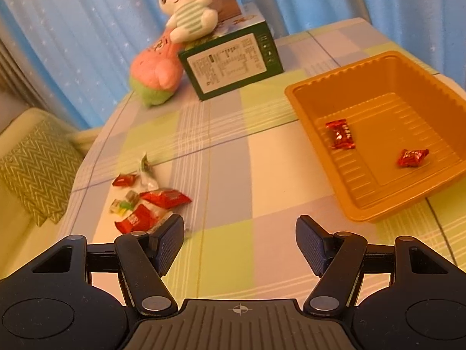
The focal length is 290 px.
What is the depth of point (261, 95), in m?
0.578
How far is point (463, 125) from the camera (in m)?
0.282
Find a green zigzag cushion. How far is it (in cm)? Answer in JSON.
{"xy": [39, 169], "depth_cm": 108.6}
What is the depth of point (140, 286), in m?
0.063
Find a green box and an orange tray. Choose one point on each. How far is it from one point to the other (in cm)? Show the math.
Green box: pixel (239, 55), depth ≈ 59.0 cm
Orange tray: pixel (394, 107), depth ≈ 41.7 cm
Offset in the image plane ≈ 28.5 cm
Depth offset = 59.0 - 41.7 = 17.3 cm
Straight-line distance = sqrt(offset in the image plane^2 + depth offset^2) = sqrt(28.5^2 + 17.3^2) = 33.3 cm
